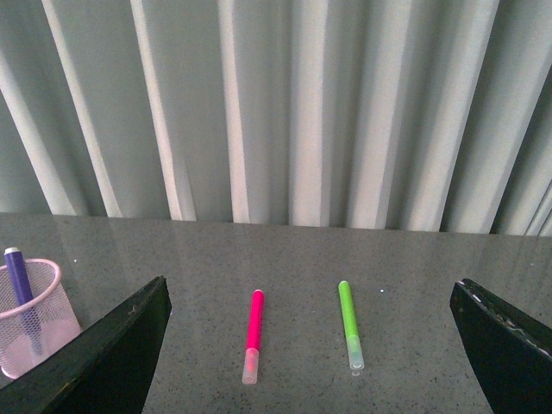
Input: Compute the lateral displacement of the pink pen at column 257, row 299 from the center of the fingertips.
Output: For the pink pen at column 257, row 299: 3.4 cm to the left.
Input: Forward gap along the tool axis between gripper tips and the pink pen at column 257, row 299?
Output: Roughly 25.7 cm ahead of the tips.
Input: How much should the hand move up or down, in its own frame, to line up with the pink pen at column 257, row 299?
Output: The up/down move of the end effector in its own frame that lines it up with the pink pen at column 257, row 299 is 25.7 cm down.
